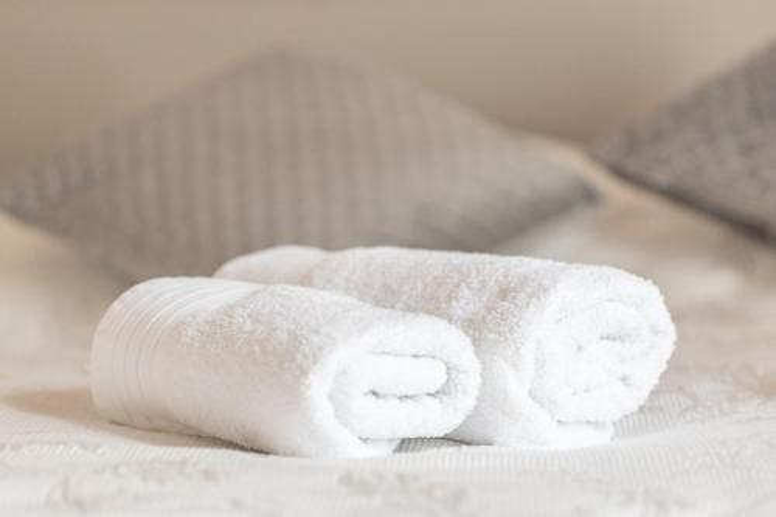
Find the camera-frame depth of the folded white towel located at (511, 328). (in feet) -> 4.6
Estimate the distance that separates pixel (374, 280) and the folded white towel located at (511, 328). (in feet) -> 0.5
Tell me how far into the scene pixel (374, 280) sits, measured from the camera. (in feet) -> 5.0
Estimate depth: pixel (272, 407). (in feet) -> 4.4
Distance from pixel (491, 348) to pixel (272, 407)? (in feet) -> 0.5
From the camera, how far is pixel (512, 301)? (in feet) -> 4.7
